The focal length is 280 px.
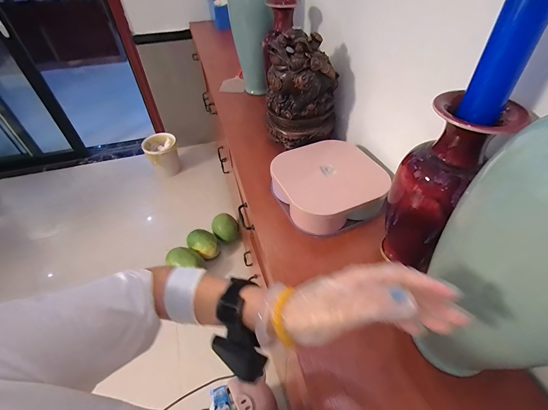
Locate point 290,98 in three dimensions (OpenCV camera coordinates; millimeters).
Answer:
(45, -294, 766)

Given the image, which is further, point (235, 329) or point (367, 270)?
point (235, 329)

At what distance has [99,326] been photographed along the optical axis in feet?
0.883

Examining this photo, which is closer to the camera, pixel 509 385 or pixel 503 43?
pixel 503 43

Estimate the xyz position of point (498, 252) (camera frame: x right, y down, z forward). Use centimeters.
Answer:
(22.8, 4.8, 28.2)

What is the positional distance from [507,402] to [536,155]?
1.397 ft

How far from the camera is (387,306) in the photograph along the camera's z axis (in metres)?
0.217

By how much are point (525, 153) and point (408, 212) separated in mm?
225

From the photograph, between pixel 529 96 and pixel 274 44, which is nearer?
pixel 529 96

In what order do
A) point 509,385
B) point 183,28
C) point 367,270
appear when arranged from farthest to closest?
1. point 183,28
2. point 509,385
3. point 367,270

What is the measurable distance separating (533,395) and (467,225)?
373 millimetres

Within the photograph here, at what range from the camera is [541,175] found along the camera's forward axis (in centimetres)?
25.0

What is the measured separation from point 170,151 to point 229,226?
0.891 m

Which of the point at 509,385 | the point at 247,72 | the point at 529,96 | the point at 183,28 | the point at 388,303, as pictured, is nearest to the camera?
the point at 388,303

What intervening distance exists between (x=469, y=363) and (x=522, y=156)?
32.5 centimetres

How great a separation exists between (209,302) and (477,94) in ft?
1.422

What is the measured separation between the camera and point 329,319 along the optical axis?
236mm

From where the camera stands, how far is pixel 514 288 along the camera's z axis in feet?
0.890

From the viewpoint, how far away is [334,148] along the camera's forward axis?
761 mm

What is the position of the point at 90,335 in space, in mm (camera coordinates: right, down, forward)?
(-172, 122, 260)

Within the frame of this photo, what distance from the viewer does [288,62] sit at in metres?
0.690

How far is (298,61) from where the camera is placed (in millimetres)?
701

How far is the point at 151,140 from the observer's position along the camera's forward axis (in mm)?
2302
